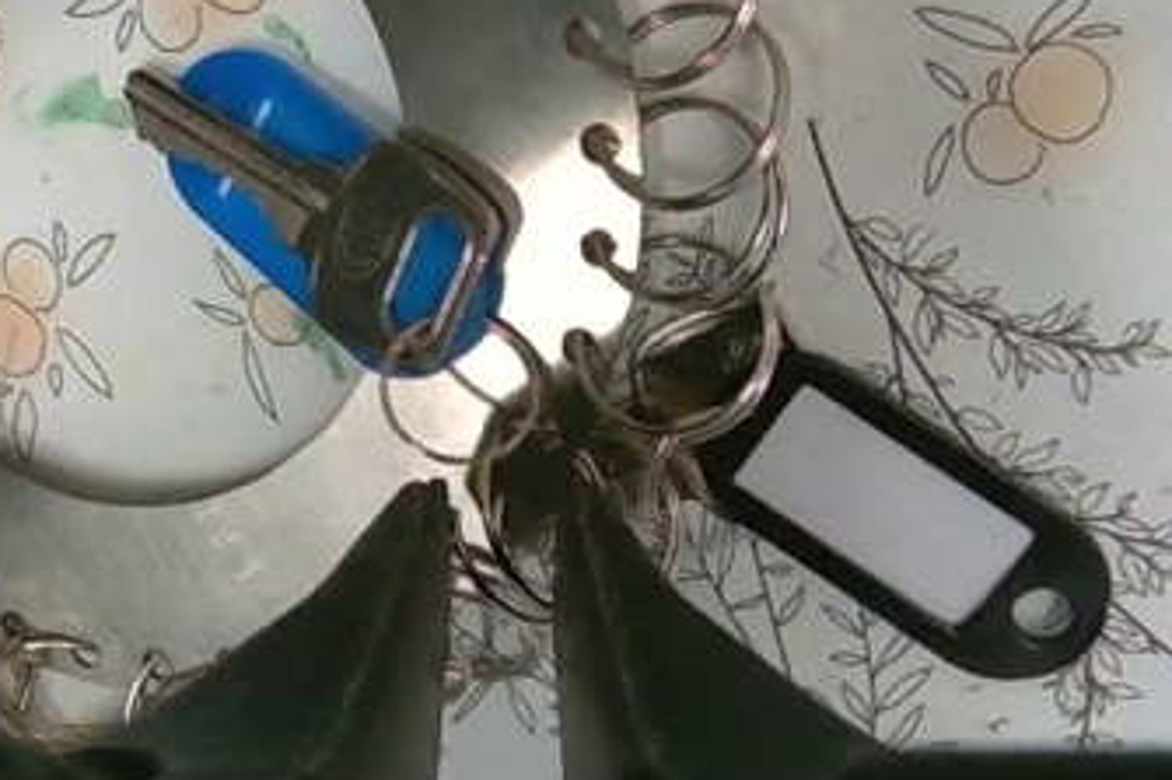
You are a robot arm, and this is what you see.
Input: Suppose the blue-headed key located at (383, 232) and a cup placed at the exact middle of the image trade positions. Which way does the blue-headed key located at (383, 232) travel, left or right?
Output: Right
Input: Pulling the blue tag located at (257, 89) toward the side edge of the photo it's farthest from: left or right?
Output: Right
